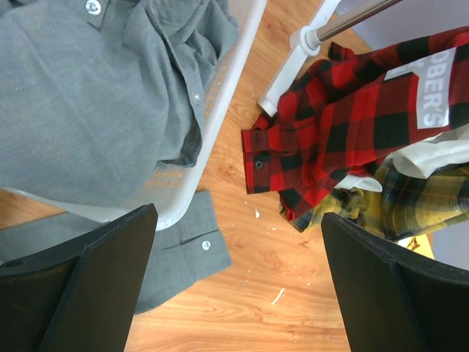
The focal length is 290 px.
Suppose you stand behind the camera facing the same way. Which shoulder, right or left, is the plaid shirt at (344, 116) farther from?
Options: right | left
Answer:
left
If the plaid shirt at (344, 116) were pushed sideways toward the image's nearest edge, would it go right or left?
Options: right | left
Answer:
right
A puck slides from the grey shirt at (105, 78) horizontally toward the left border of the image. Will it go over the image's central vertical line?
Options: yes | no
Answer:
no
